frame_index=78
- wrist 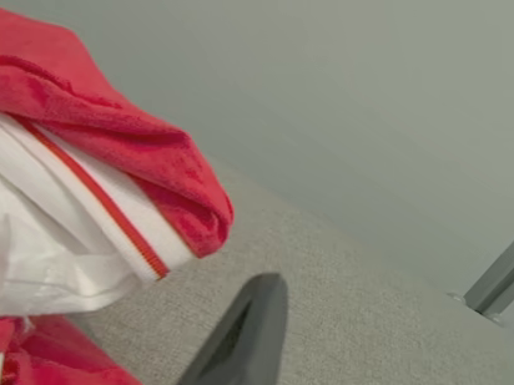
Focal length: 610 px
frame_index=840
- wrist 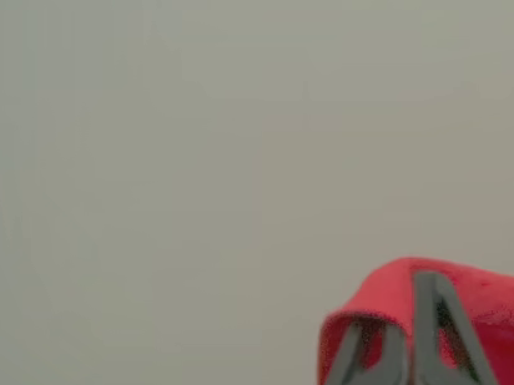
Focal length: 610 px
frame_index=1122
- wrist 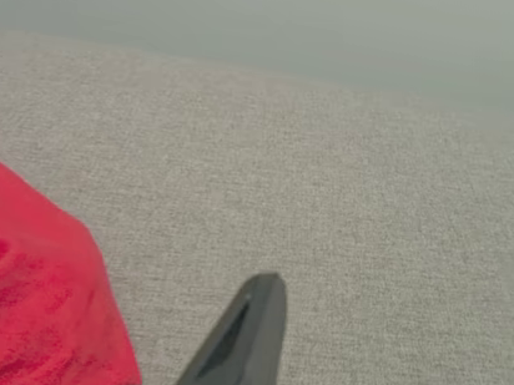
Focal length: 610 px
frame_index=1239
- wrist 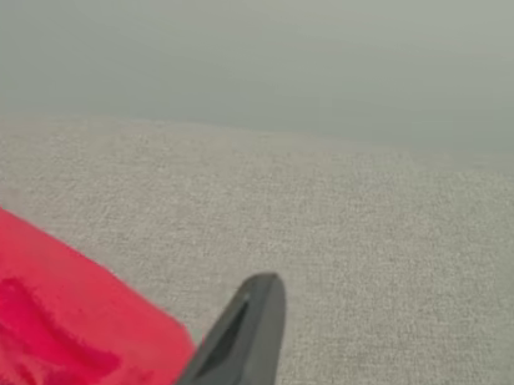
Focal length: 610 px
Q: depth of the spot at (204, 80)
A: Roughly 0.786 meters.
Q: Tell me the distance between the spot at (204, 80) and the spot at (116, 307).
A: Best guess: 0.578 meters.
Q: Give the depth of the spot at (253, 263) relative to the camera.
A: Approximately 0.304 meters.
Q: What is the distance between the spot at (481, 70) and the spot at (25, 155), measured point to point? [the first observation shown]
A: I'd say 0.594 meters.
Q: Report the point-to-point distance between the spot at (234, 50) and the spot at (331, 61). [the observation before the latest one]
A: It's about 0.116 meters.
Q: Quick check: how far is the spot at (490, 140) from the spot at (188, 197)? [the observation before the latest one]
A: roughly 0.213 meters
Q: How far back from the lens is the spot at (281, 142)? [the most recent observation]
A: It's about 0.462 meters away.
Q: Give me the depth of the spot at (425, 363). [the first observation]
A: About 0.369 meters.
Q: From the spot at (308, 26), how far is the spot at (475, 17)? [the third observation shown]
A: 0.200 meters or so.
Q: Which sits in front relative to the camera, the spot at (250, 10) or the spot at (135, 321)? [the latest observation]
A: The spot at (135, 321) is nearer.
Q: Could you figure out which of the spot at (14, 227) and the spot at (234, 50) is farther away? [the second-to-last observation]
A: The spot at (234, 50) is the farther one.
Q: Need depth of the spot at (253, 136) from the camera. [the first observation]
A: It's roughly 0.771 meters from the lens.
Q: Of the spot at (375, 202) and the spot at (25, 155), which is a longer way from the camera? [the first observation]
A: That would be the spot at (375, 202).
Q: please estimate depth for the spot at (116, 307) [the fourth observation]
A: Somewhere near 0.235 meters.
